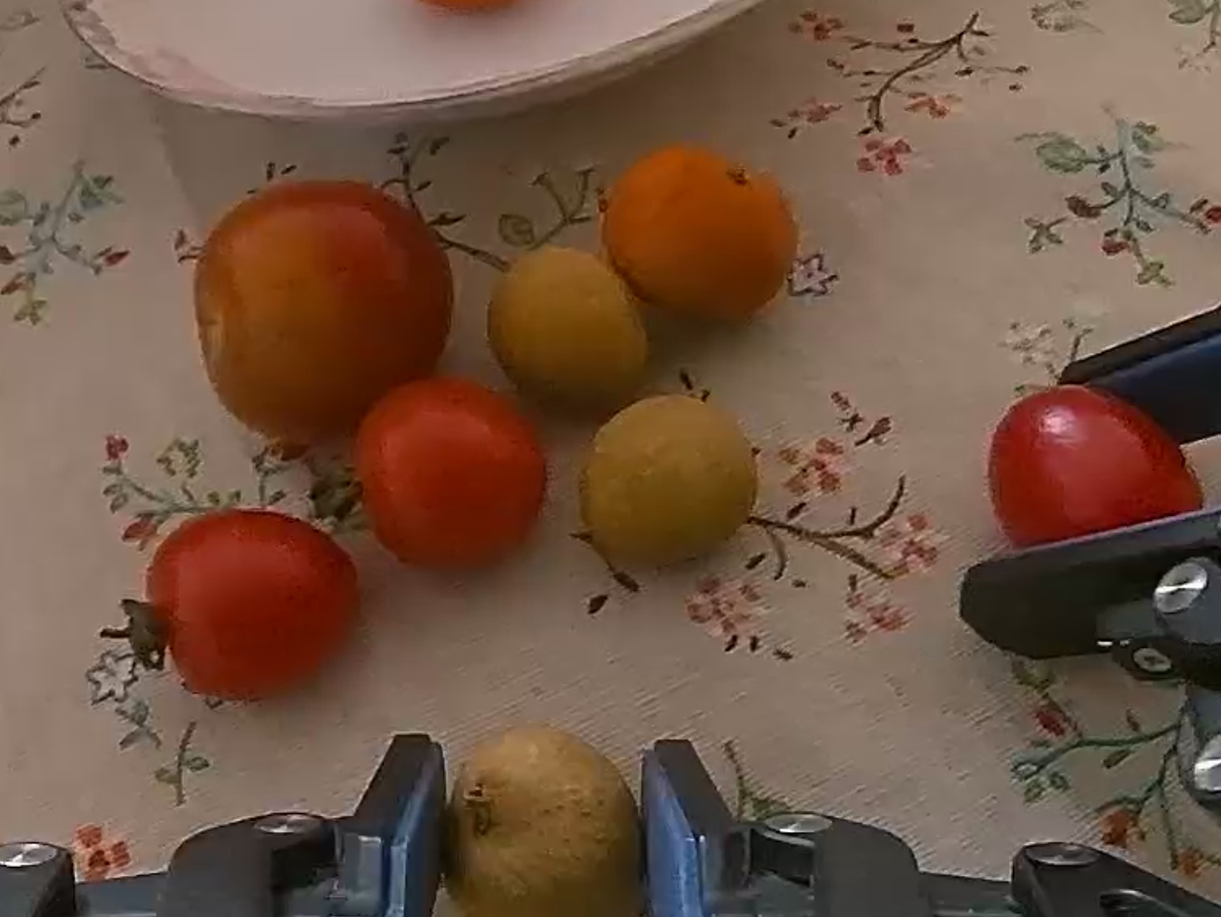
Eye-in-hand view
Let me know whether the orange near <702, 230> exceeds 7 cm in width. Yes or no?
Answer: no
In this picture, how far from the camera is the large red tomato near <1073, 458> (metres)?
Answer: That's 0.164 m.
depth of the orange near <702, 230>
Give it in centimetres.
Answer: Looks like 19.3 cm.
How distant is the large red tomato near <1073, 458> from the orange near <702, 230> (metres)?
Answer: Close to 0.069 m.
